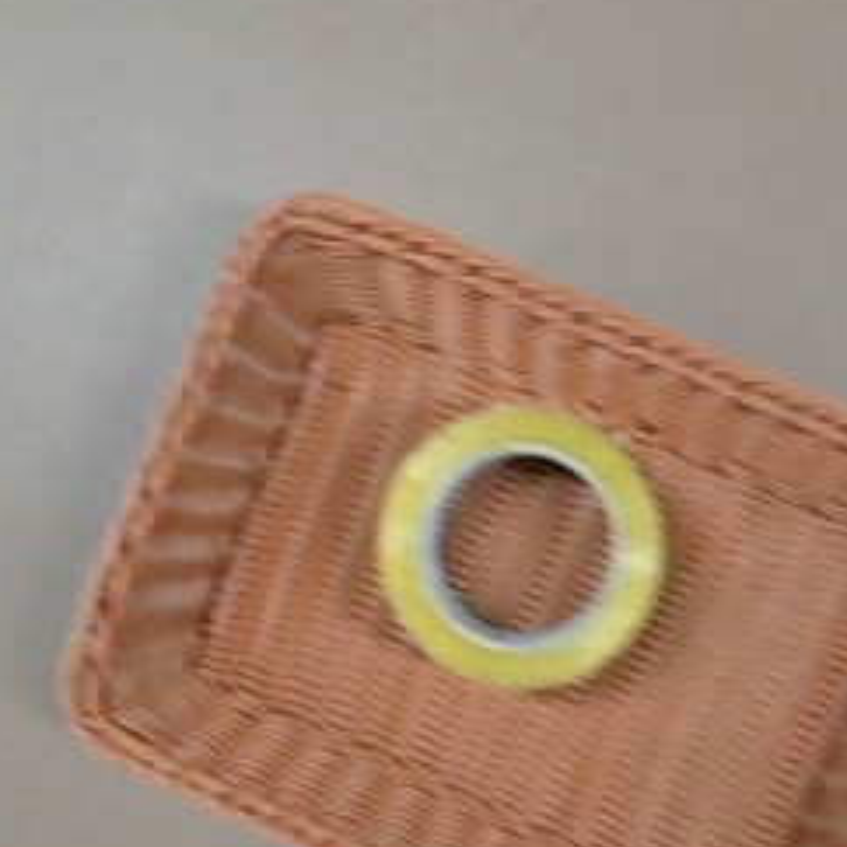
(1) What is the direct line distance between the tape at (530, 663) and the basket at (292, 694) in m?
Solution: About 0.112 meters, straight-line.
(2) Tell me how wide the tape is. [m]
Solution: Around 0.118 meters across.
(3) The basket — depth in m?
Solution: I'd estimate 0.600 meters.
